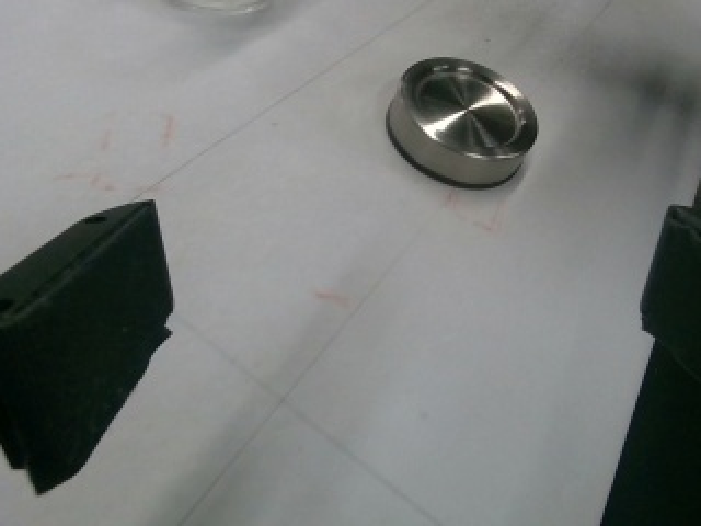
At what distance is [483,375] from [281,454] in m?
0.08

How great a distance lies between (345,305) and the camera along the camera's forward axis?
17.8cm

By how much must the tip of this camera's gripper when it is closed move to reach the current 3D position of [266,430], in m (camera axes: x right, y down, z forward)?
(-0.037, 0.057, 0.042)

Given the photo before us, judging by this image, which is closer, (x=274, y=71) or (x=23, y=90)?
(x=23, y=90)

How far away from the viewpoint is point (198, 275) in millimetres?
173

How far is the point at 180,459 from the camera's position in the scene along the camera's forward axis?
5.54 inches

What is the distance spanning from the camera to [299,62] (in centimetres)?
24.8

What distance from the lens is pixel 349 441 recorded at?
15.2cm

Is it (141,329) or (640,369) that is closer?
(141,329)

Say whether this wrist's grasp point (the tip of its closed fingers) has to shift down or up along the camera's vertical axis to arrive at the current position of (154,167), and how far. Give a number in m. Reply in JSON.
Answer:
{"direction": "up", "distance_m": 0.033}

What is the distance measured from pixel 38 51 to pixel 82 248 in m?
0.20

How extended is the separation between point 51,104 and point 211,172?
0.235ft

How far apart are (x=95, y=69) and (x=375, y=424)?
0.638 feet

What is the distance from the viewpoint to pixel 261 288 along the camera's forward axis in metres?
0.17

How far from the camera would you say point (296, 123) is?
0.733 feet

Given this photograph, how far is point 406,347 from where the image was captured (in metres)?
0.17

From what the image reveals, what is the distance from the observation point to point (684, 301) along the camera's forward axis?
7.3 cm

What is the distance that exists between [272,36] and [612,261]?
0.682ft

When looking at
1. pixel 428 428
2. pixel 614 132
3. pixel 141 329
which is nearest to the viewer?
pixel 141 329

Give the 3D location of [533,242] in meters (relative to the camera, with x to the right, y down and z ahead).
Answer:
(0.084, -0.010, 0.214)

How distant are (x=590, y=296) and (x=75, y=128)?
228 millimetres

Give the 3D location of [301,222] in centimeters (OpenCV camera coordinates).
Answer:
(-2.0, -1.6, 19.4)

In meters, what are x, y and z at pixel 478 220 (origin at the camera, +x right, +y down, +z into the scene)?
(0.059, -0.020, 0.214)

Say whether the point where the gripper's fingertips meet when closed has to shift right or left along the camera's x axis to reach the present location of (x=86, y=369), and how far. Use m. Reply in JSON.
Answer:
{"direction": "left", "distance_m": 0.045}

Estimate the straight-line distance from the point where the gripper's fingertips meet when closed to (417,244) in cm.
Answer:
9.5

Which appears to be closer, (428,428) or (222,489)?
(222,489)

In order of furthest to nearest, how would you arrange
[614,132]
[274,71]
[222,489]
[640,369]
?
[614,132] > [274,71] > [640,369] > [222,489]
